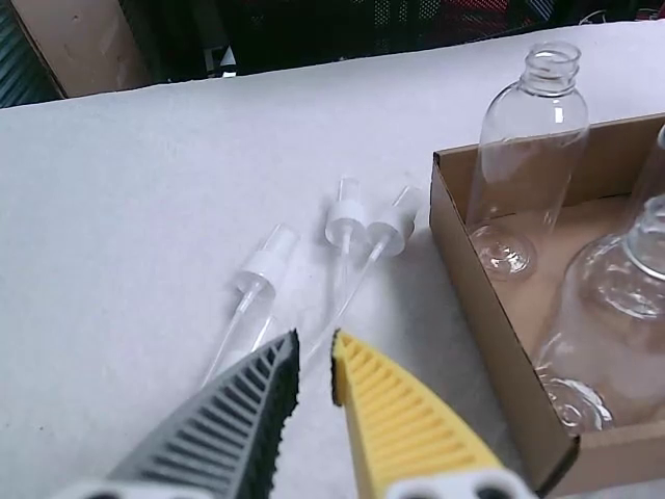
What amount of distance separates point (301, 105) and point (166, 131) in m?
0.113

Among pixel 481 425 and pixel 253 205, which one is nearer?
pixel 481 425

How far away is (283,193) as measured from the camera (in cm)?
31.7

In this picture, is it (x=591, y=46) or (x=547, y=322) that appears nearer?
(x=547, y=322)

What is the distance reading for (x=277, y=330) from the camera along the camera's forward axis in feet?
0.777

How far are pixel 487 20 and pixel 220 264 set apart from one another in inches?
20.33

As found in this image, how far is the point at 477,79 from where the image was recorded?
0.399m

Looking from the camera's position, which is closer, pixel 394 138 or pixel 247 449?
pixel 247 449

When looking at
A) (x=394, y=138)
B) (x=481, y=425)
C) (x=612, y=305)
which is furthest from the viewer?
(x=394, y=138)

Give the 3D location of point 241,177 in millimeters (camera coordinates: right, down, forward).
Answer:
(-66, -53, 334)

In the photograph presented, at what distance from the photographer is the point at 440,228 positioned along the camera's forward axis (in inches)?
9.93

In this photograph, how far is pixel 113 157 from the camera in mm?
364

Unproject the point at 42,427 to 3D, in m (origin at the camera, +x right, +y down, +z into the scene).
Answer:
(-0.132, 0.080, 0.212)

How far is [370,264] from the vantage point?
254mm

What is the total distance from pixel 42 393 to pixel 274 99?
0.937 ft

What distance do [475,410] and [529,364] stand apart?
0.160ft

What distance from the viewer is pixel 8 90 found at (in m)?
1.001

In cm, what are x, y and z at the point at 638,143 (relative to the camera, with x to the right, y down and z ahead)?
(16.8, -5.9, 25.9)

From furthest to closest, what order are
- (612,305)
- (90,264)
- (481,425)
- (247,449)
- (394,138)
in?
(394,138), (90,264), (481,425), (612,305), (247,449)

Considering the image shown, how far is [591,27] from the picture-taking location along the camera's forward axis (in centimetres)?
44.0

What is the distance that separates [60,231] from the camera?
1.007ft

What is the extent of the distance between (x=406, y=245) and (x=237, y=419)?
189 millimetres

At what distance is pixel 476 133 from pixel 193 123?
22.7cm
